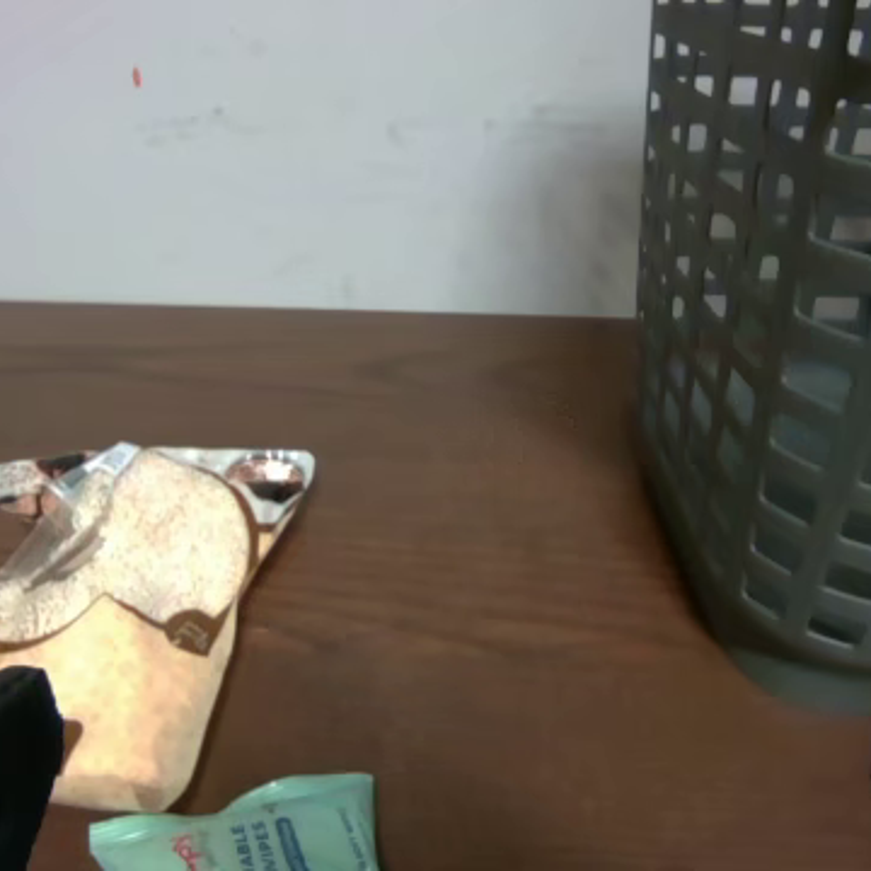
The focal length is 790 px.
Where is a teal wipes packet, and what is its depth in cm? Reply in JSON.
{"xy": [296, 826], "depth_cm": 22.6}
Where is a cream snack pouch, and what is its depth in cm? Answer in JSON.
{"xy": [102, 608], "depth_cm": 30.9}
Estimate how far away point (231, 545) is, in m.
0.351
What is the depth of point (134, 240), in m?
0.591
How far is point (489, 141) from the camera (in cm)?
54.4
